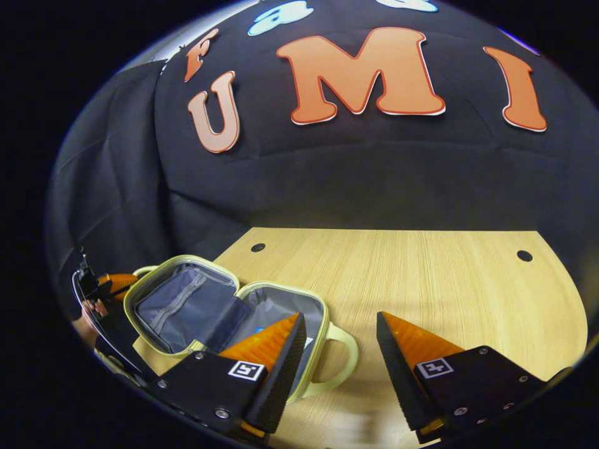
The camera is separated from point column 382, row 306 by 338 millimetres.
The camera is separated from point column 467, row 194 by 363 millimetres.
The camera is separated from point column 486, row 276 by 284 millimetres.
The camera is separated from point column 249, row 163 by 579 millimetres.
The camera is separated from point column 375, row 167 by 437 millimetres.
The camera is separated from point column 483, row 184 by 321 millimetres.
